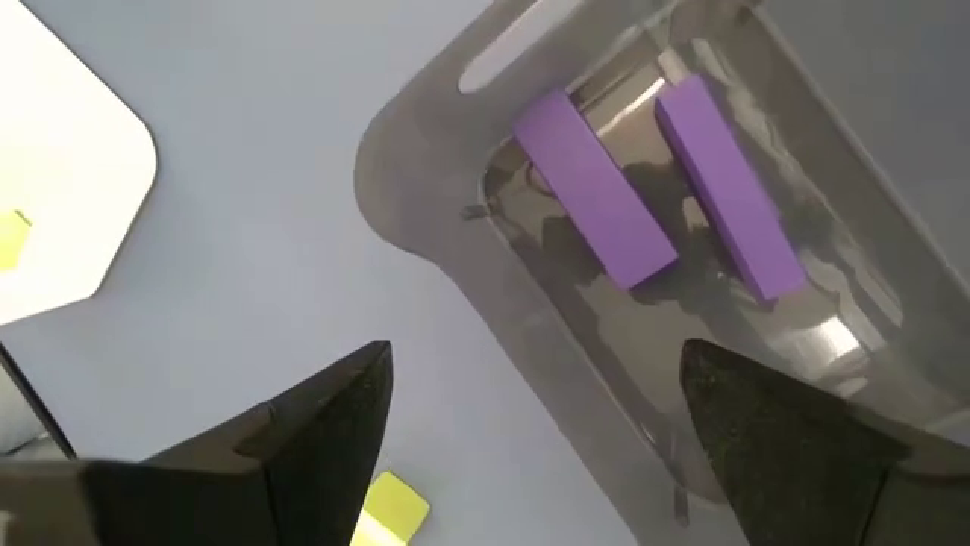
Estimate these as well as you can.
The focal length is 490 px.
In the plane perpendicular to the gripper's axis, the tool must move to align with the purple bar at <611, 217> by 3 centimetres to the right and 1 centimetre up.
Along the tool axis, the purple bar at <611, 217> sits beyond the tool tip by 8 centimetres.
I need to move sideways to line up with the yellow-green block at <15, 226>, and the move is 29 centimetres to the left.
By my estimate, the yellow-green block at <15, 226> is 29 centimetres from the camera.
